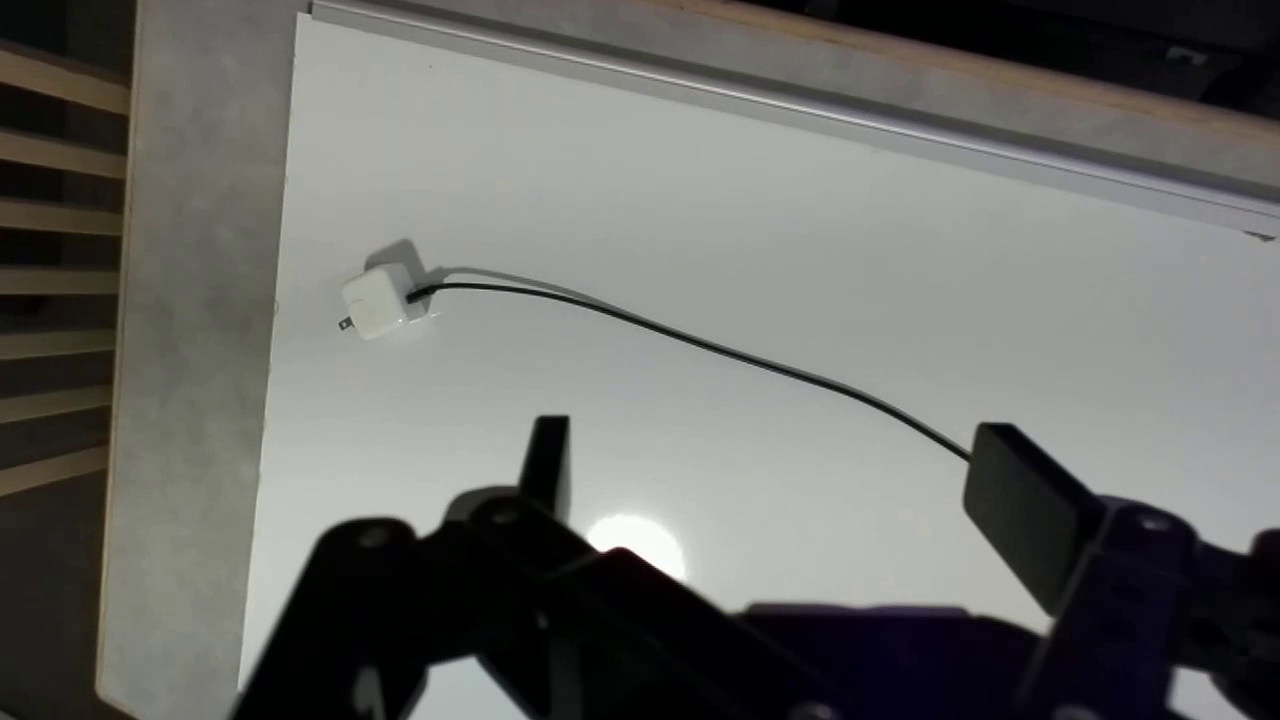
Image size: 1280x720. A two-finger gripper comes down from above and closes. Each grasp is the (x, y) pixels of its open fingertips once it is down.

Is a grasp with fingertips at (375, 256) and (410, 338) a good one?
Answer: Yes

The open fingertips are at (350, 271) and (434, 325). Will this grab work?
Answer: Yes

